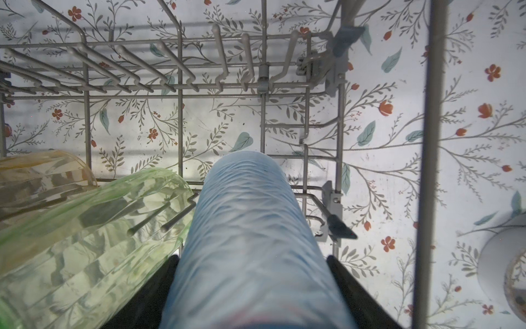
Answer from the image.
To be level with the dish rack seen at (331, 70), the gripper must still advance 3.6 inches.
Compared with the jaws, the dish rack seen at (331, 70) is off to the right.
The up/down offset of the dish rack seen at (331, 70) from the tool axis, in the gripper frame, is 3.2 inches up.
